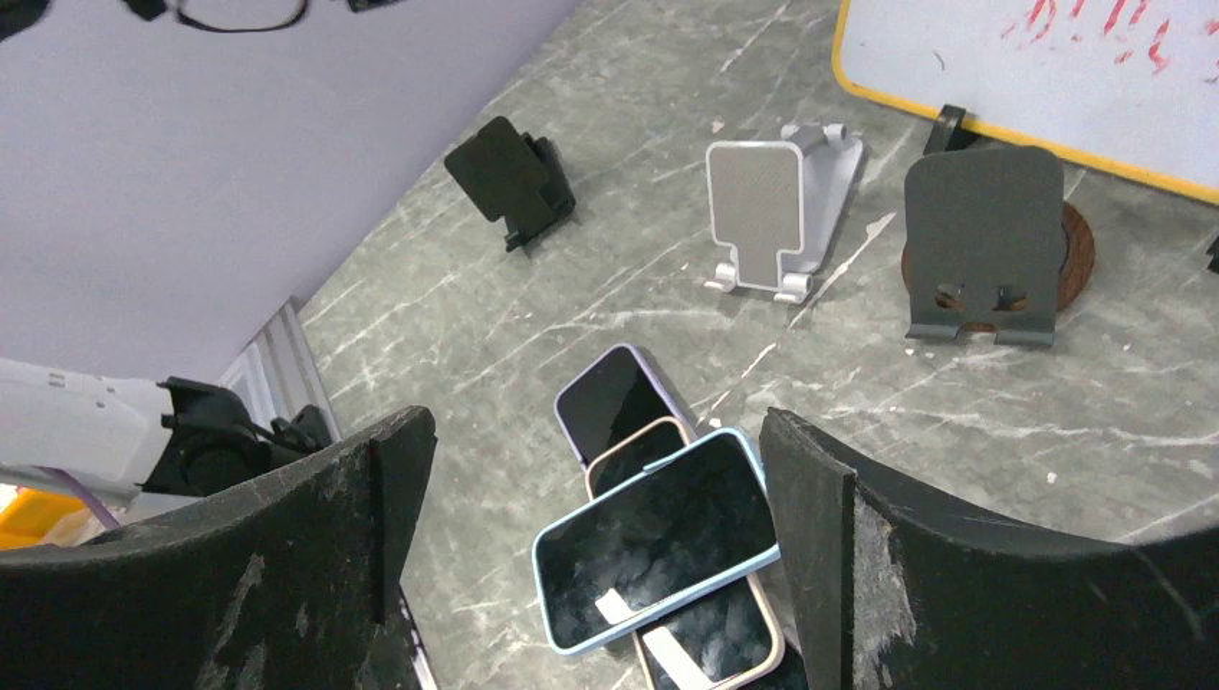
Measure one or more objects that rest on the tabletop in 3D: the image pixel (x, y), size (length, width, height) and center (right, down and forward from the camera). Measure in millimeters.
silver phone stand: [776, 206]; [130, 65, 80]; [111, -101, 399] mm

